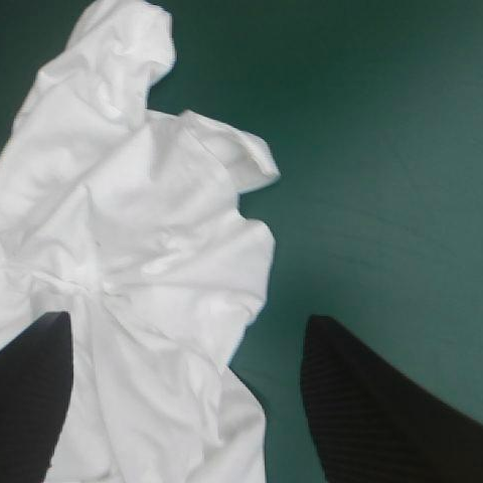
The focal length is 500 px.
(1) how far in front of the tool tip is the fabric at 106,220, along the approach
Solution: 7.8 inches
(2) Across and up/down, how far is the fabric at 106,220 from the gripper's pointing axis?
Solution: left by 2.0 inches and down by 1.7 inches
